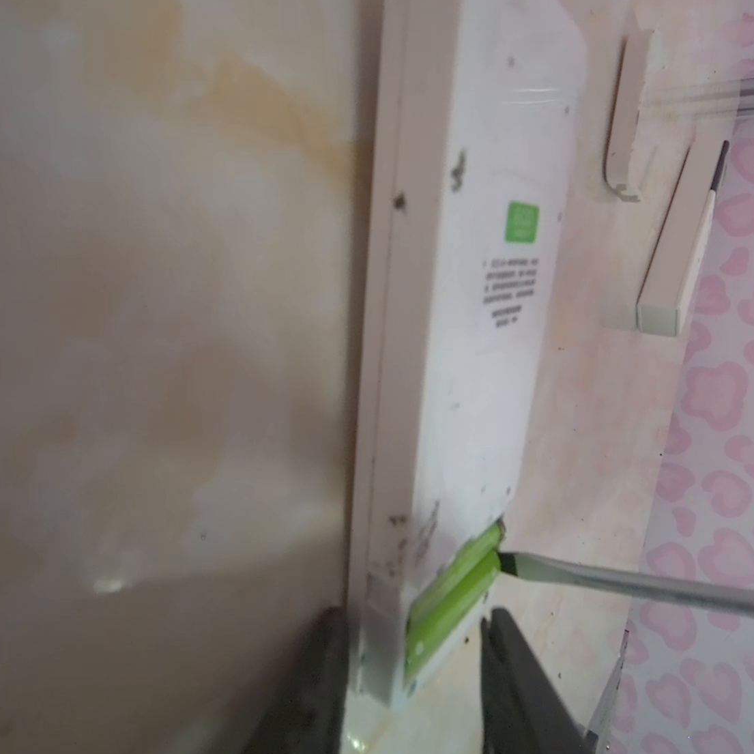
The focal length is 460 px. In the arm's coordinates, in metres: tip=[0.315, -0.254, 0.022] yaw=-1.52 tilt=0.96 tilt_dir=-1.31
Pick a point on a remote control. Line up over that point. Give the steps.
Remote control: at (477, 319)
Spot straight below the gripper: (410, 638)
Error right in the image ≈ 0.012 m
Error up in the image ≈ 0.061 m
Image right, in the arm's axes = (cos(yaw), sin(yaw)) = (cos(-1.52), sin(-1.52)) = (0.051, -0.999)
Image up, in the arm's axes = (-sin(yaw), cos(yaw)) = (0.999, 0.051)
Move = error right × image right + error up × image up = 0.012 × (0.051, -0.999) + 0.061 × (0.999, 0.051) = (0.062, -0.009) m
Target = tip + move = (0.315, -0.254) + (0.062, -0.009) = (0.377, -0.263) m
Distance to move = √(0.062² + (-0.009)²) = 0.063 m
Lined up to begin with (within 0.02 m)? 0.063 ≥ 0.02, so no
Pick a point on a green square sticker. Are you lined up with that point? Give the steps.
Green square sticker: at (522, 221)
Spot straight below the gripper: (410, 638)
Error right in the image ≈ 0.026 m
Error up in the image ≈ 0.077 m
Image right, in the arm's axes = (cos(yaw), sin(yaw)) = (cos(-1.52), sin(-1.52)) = (0.051, -0.999)
Image up, in the arm's axes = (-sin(yaw), cos(yaw)) = (0.999, 0.051)
Move = error right × image right + error up × image up = 0.026 × (0.051, -0.999) + 0.077 × (0.999, 0.051) = (0.078, -0.022) m
Target = tip + move = (0.315, -0.254) + (0.078, -0.022) = (0.393, -0.276) m
Distance to move = √(0.078² + (-0.022)²) = 0.081 m
Lined up (within 0.02 m)? 0.081 ≥ 0.02, so no
